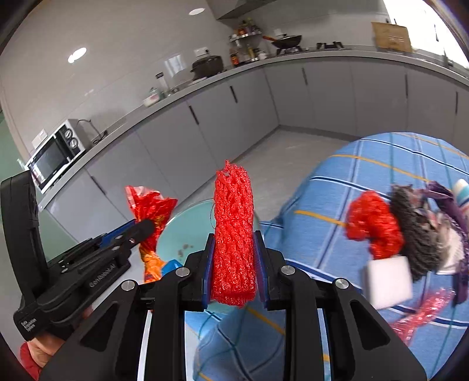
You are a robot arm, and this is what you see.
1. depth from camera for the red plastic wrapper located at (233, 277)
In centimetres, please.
9.5 cm.
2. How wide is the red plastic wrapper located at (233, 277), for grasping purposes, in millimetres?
24 mm.
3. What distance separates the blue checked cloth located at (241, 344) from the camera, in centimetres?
19.2 cm.
